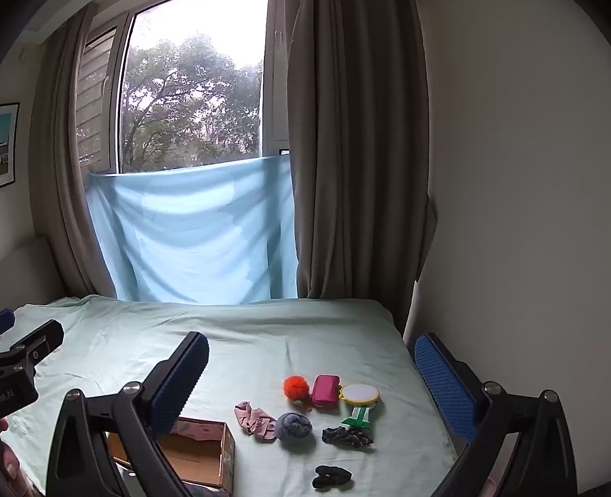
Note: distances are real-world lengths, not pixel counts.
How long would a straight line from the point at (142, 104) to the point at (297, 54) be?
852 mm.
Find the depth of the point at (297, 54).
655 mm.
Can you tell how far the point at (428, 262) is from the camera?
888 mm.
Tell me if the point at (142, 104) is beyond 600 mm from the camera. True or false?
True.
